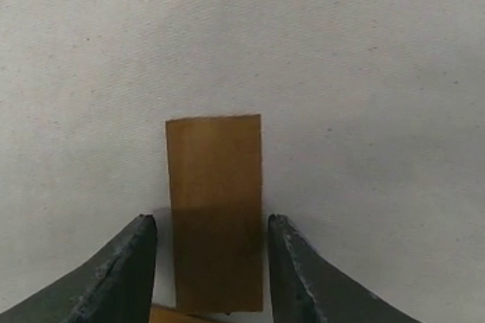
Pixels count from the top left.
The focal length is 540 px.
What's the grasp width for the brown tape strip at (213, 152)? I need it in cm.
The span of the brown tape strip at (213, 152) from edge to edge is 2.5 centimeters.

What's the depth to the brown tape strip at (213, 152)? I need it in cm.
The distance between the lens and the brown tape strip at (213, 152) is 14.4 centimeters.

